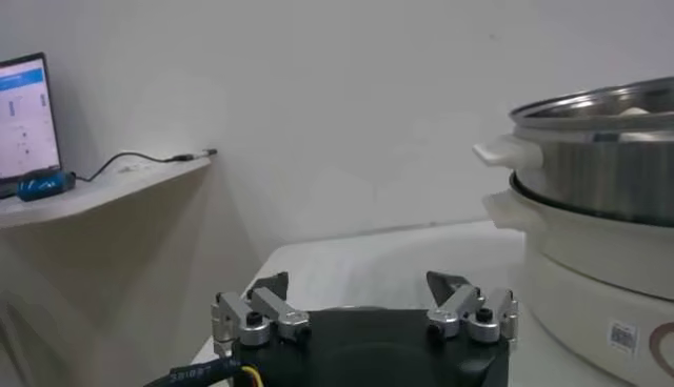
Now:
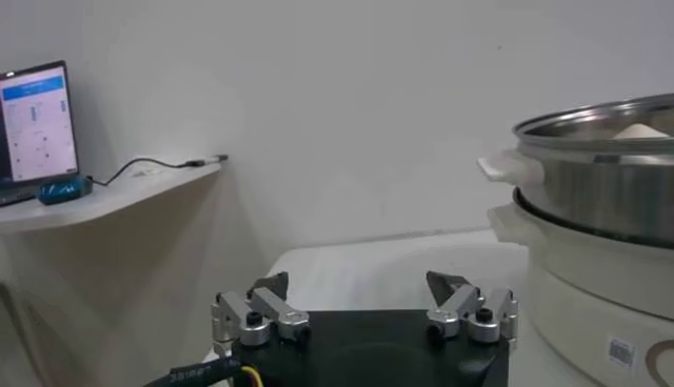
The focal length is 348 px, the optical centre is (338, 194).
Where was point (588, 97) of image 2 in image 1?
[580, 85]
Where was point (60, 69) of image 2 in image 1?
[39, 62]
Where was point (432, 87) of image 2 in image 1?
[424, 77]
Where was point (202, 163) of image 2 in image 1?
[191, 157]
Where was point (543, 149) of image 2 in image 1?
[541, 131]
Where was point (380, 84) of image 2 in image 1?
[372, 75]
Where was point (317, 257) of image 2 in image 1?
[310, 251]
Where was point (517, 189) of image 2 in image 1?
[514, 175]
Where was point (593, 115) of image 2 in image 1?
[589, 100]
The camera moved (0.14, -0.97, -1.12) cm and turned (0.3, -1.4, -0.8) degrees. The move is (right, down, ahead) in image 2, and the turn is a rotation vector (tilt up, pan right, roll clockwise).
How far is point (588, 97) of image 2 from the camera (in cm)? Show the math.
Match in image 1: (580, 85)
Lens distortion: small
Corrected for the turn = (580, 85) rotated by (-0.3, 1.4, 0.8) degrees = (594, 89)
Disparity in y = 89 - 97 = -8 px, too small to triangulate
Depth: about 58.2 cm
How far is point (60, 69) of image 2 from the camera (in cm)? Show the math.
Match in image 1: (39, 62)
Lens distortion: small
Corrected for the turn = (39, 62) rotated by (-0.3, 1.4, 0.8) degrees = (56, 63)
Disparity in y = 63 - 69 = -6 px, too small to triangulate
Depth: about 73.5 cm
